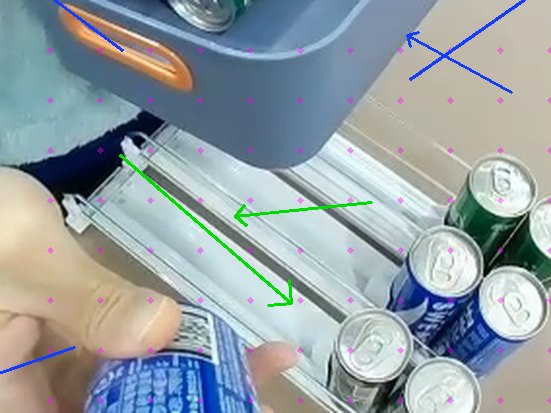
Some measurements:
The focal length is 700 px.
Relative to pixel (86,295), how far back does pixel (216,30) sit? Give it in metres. 0.202 metres
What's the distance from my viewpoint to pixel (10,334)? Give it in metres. 0.209 metres
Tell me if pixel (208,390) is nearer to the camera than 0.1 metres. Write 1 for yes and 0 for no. 0
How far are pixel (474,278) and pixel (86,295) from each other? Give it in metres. 0.335 metres
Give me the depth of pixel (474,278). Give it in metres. 0.468 metres
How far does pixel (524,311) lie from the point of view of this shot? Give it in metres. 0.454 metres
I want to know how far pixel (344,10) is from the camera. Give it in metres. 0.413 metres
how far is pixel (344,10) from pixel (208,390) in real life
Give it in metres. 0.310 metres
